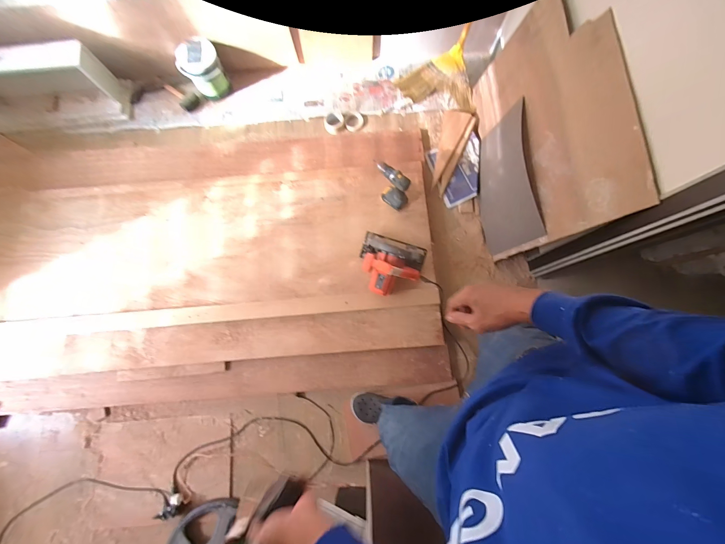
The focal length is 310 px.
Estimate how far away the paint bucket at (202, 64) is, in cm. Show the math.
Edge pixels: (188, 39), (214, 100)
Real size ≈ 31.8 cm
Size in the image = √((214 − 188)² + (100 − 39)²) = 66 px
Distance = focal length × real size / size in the image = 310 × 31.8 / 66 = 149.4 cm
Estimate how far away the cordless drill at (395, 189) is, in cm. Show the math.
Edge pixels: (390, 166), (398, 210)
Real size ≈ 19.7 cm
Size in the image = √((398 − 390)² + (210 − 166)²) = 45 px
Distance = focal length × real size / size in the image = 310 × 19.7 / 45 = 135.7 cm
